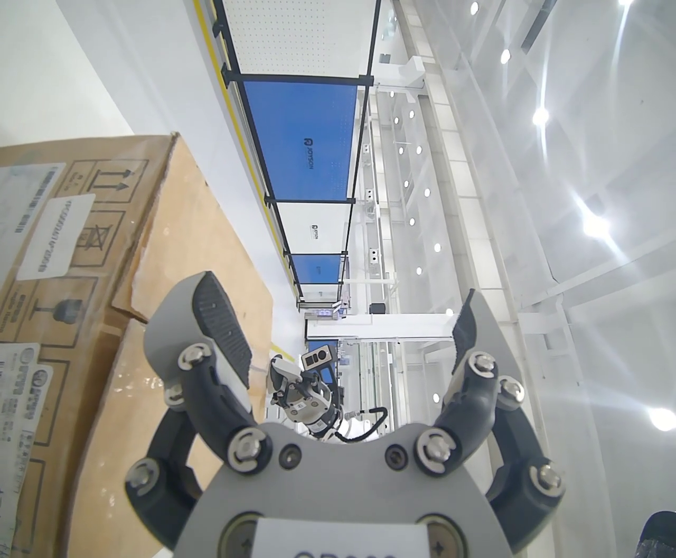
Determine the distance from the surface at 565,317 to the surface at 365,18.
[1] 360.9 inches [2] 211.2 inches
[2] 211.2 inches
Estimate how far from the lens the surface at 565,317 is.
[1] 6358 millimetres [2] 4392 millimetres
[2] 4392 millimetres
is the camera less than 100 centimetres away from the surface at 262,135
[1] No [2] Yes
[1] No
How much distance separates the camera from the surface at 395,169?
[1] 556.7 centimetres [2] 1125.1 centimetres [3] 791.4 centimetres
[3] 791.4 centimetres
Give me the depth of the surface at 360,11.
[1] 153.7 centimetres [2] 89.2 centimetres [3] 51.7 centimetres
[1] 153.7 centimetres
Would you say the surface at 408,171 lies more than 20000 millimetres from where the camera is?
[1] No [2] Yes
[1] No
